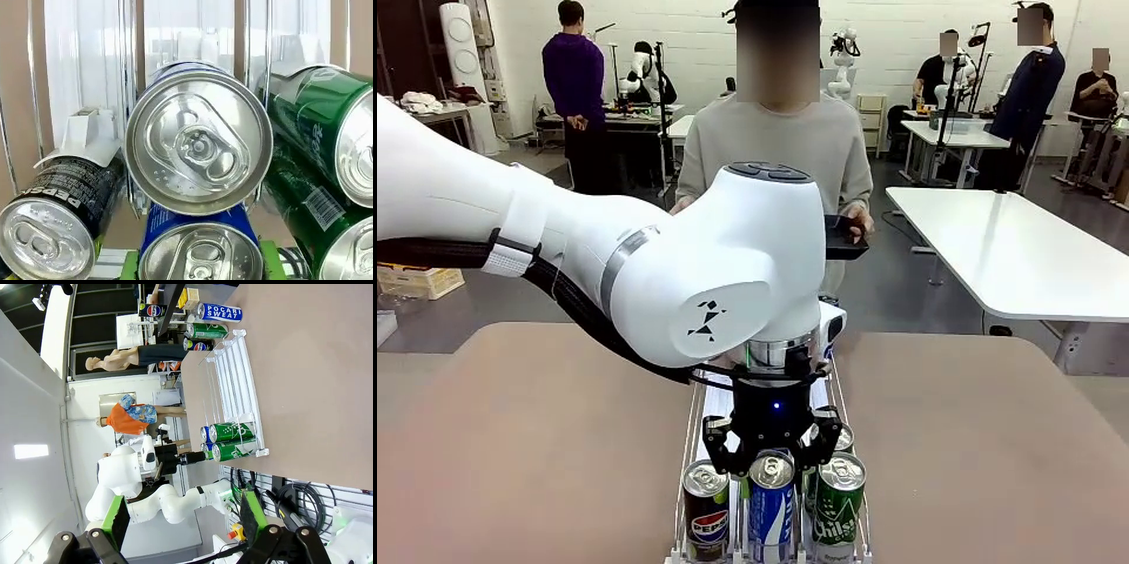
what is distance of the blue Pepsi can at pixel 200,272 to the camera
Round it. Answer in a sentence.
It's about 5 inches away.
what is distance of the black Pepsi can at pixel 52,236 to the camera
Round it. Answer in a sentence.
It's about 6 inches away.
what is distance of the spot at pixel 243,65 to the camera
Round it. Answer in a sentence.
It's about 9 inches away.
what is distance of the spot at pixel 346,97 to the camera
Round it. Answer in a sentence.
It's about 5 inches away.
